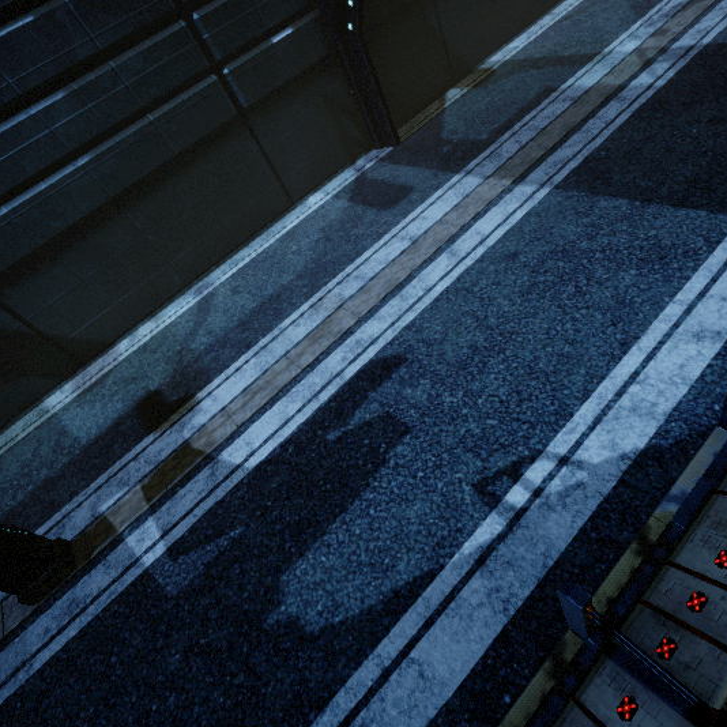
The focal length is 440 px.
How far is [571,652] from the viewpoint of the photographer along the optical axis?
332 centimetres

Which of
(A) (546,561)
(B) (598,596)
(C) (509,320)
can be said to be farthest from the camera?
(C) (509,320)

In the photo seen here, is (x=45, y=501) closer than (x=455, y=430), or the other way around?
(x=455, y=430)

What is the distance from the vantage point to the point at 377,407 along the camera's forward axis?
18.8 feet

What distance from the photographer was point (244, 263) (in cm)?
1004

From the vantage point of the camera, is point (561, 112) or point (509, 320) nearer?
point (509, 320)

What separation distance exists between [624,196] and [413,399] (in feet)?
15.0

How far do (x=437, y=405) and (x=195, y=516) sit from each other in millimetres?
3462

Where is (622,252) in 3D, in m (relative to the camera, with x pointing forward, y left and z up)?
(5.71, -3.55, 1.52)

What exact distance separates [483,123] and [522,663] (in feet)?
34.0

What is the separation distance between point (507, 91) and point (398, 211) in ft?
16.0

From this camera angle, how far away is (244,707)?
13.5ft

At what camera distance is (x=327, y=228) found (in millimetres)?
9563

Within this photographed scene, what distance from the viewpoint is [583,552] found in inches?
147

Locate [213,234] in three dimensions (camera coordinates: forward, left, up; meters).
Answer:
(10.21, 3.41, 2.96)

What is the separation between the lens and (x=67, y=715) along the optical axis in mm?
4813

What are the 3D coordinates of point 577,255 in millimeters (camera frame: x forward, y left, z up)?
(6022, -3078, 1552)

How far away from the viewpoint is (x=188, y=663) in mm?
4615

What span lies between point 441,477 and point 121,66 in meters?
8.86

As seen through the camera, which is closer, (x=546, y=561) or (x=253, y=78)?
(x=546, y=561)

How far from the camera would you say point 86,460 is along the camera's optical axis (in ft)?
24.9

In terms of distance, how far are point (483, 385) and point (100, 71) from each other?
8464mm

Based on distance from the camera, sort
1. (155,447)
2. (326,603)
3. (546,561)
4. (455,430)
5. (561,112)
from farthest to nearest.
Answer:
(561,112) → (155,447) → (455,430) → (326,603) → (546,561)
